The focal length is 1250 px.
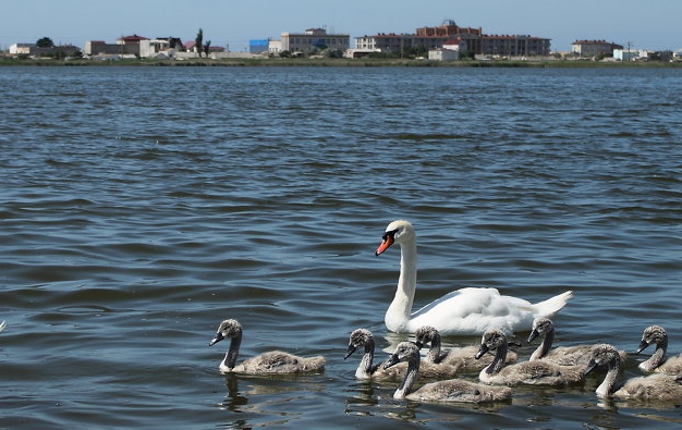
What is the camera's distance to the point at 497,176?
83.3 feet

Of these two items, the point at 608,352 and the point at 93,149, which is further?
the point at 93,149

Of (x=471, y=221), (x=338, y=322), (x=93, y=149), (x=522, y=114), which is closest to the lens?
(x=338, y=322)

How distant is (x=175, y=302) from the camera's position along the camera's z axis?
12566mm

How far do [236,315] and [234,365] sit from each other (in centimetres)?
224

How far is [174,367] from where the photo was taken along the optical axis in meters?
10.1

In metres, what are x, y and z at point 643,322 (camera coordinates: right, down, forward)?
(2.85, 1.02, 12.11)

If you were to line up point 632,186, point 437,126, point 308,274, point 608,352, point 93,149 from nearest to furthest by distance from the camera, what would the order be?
point 608,352
point 308,274
point 632,186
point 93,149
point 437,126

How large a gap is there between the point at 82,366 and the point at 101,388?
694mm

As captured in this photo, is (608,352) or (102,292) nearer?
(608,352)

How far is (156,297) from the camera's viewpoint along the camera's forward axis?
12721 millimetres

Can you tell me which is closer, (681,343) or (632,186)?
(681,343)

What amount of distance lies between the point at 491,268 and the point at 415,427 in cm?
657

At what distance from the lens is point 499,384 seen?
9843 mm

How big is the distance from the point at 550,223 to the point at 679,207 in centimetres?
332

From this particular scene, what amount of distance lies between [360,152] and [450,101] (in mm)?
33323

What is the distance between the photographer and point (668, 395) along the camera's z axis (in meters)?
9.40

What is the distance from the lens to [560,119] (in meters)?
47.7

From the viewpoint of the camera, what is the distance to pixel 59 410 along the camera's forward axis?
8676 mm

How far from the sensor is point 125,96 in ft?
223

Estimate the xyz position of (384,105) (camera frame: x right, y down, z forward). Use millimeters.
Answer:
(1998, -5151, 58842)

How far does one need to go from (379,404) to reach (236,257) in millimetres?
6162

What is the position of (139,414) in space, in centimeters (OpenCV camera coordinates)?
(-141, 140, 870)
